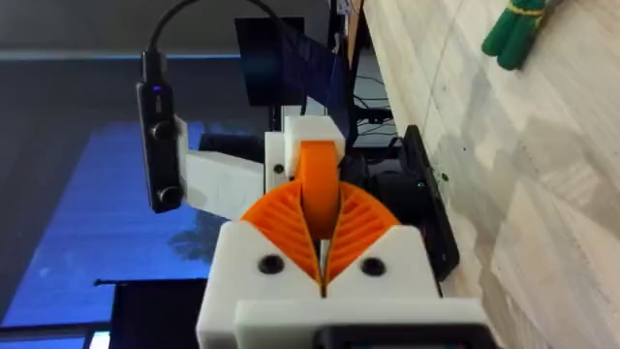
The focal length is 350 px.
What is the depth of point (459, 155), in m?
0.368
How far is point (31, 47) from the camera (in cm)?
300.7
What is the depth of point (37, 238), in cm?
232.3
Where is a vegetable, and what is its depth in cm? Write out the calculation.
Location: (513, 34)
Edge pixels: (498, 18), (534, 40)
Size in pixels = sqrt((534 - 498)**2 + (40 - 18)**2) = 42 px
True size ~ 3.0 cm
Depth = focal length * true size / size in pixels = 350 * 3.0 / 42 = 25.0 cm
